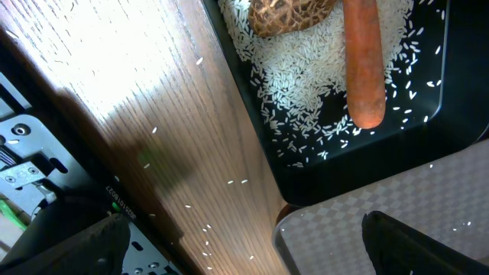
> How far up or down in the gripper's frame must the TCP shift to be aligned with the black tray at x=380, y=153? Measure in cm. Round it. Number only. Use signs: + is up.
-5
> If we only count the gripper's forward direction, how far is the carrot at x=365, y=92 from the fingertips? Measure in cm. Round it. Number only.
11
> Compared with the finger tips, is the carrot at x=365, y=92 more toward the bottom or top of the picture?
top
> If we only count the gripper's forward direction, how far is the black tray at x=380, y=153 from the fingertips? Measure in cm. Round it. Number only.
14
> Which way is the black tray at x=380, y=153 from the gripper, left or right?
right
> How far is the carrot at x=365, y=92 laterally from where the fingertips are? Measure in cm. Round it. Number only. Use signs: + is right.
9
